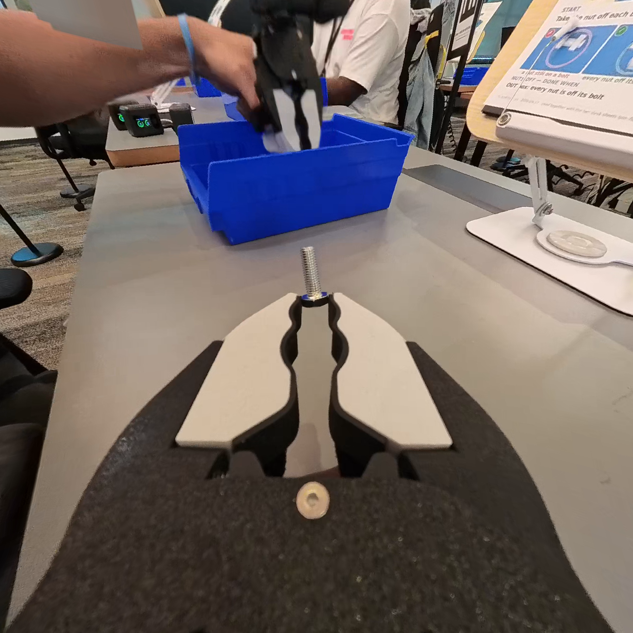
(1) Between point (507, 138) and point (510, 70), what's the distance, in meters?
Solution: The distance from point (507, 138) to point (510, 70) is 0.077 m.
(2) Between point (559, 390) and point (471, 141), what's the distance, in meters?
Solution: The distance from point (559, 390) to point (471, 141) is 3.930 m.
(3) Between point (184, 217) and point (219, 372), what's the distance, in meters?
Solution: The distance from point (184, 217) to point (219, 372) is 0.409 m.
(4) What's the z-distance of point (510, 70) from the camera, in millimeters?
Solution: Measured from the camera, point (510, 70) is 294 mm away.
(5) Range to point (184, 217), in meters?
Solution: Relative to the camera, point (184, 217) sits at a depth of 0.410 m.
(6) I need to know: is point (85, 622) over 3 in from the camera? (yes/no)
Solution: No.
